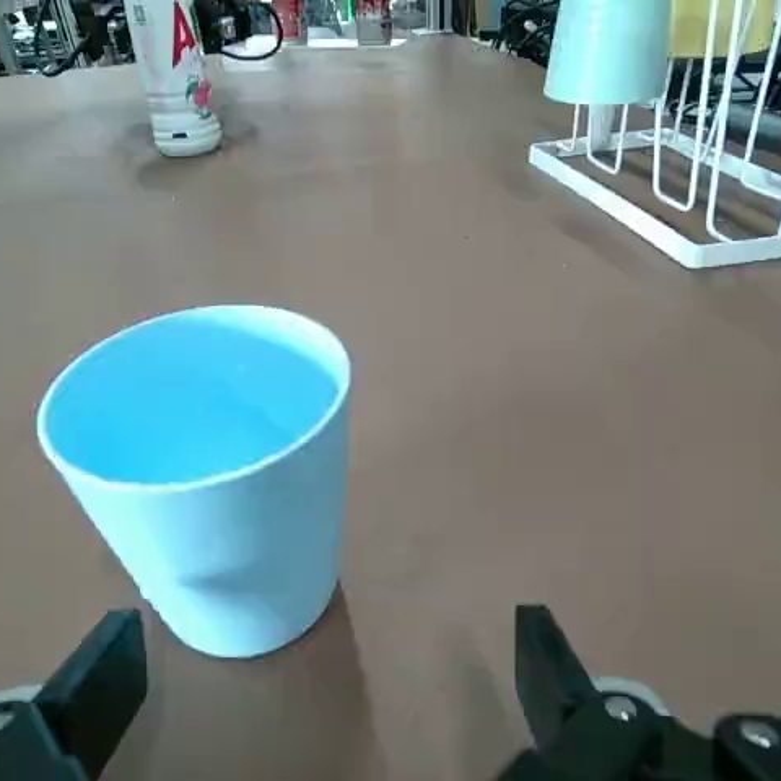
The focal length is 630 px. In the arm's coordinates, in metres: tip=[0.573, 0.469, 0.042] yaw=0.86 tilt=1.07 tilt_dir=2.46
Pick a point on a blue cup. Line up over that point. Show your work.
Blue cup: pixel (192, 430)
Going straight down, the gripper lands at: (346, 697)
Gap right in the image ≈ -0.047 m
Gap up in the image ≈ 0.061 m
Image right, in the arm's axes = (cos(yaw), sin(yaw)) = (cos(0.86), sin(0.86)) = (0.652, 0.758)
Image up, in the arm's axes = (-sin(yaw), cos(yaw)) = (-0.758, 0.652)
Move = gap right * image right + gap up * image up = -0.047 * (0.652, 0.758) + 0.061 * (-0.758, 0.652) = (-0.077, 0.004) m
New position = tip + move = (0.573, 0.469) + (-0.077, 0.004) = (0.496, 0.473) m
Length of the move = sqrt((-0.077)^2 + 0.004^2) = 0.077 m
Lined up before the move (within 0.02 m)? 0.077 >= 0.02, so no
